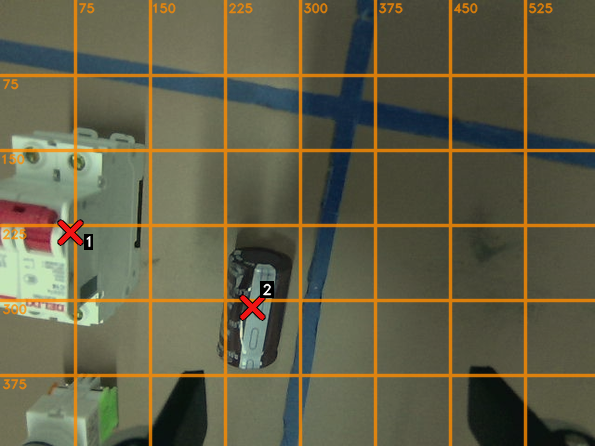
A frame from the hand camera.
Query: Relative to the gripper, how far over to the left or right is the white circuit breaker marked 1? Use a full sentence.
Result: Laterally, the white circuit breaker marked 1 lies away from the gripper tips by 9.1 cm to the left.
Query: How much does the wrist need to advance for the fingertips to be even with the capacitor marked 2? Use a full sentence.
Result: Projected onto the approach axis, the distance from the fingertips to the capacitor marked 2 comes to 3.2 cm.
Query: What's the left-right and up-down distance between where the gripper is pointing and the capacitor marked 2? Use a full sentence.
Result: Relative to where the gripper currently aims, the capacitor marked 2 lies 3.3 cm to the left and 1.8 cm up.
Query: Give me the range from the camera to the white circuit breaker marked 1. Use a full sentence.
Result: From where the picture was taken, the white circuit breaker marked 1 is about 14.7 cm away.
